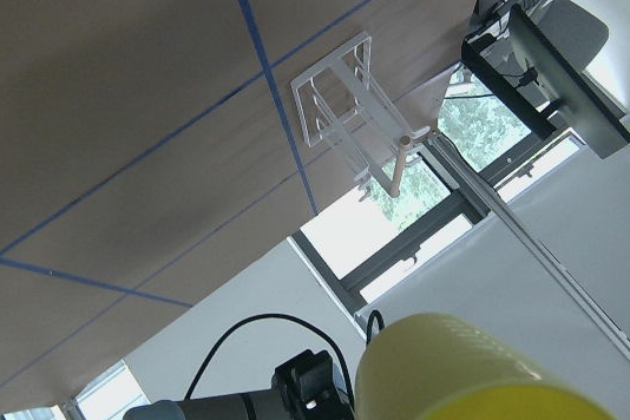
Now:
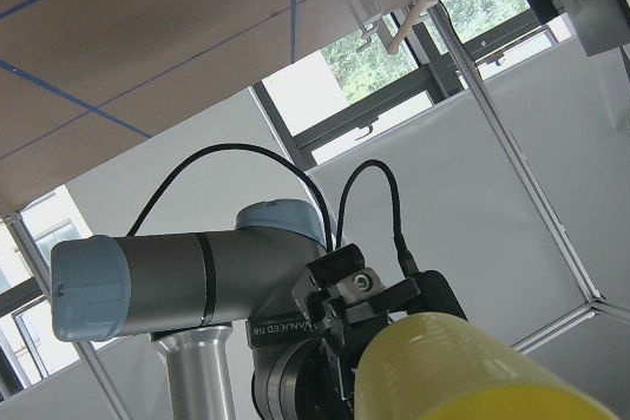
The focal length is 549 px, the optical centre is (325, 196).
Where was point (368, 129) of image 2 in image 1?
[413, 259]
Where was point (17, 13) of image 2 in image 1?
[46, 227]
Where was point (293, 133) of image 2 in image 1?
[339, 276]
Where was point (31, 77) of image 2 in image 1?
[67, 275]
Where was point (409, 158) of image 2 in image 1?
[459, 283]
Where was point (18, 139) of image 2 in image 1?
[64, 331]
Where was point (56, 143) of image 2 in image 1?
[100, 328]
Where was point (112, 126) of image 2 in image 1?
[152, 303]
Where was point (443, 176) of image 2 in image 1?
[497, 296]
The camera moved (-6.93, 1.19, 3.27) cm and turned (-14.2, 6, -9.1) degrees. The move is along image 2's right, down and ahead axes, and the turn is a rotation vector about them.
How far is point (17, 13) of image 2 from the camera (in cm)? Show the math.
Match in image 1: (46, 227)
Lens distortion: small
With the camera's turn undone = (46, 227) rotated by (14.2, -6, 9.1) degrees = (-30, 33)
Disparity in x = -30 - 17 = -47 px
Pixels from centre = -30 - 325 = -355 px
Depth = (focal length * move right - pixels from centre * move ahead) / disparity = (549 * (-6.93) - (-355) * 3.27) / (-47) = (-3804.57 - (-1160.85)) / (-47) = -2643.72 / (-47) = 56.2 cm
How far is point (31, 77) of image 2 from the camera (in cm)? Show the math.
Match in image 1: (67, 275)
Lens distortion: small
With the camera's turn undone = (67, 275) rotated by (14.2, -6, 9.1) degrees = (-7, 90)
Disparity in x = -7 - 31 = -38 px
Pixels from centre = -7 - 325 = -332 px
Depth = (focal length * move right - pixels from centre * move ahead) / disparity = (549 * (-6.93) - (-332) * 3.27) / (-38) = (-3804.57 - (-1085.64)) / (-38) = -2718.93 / (-38) = 71.6 cm
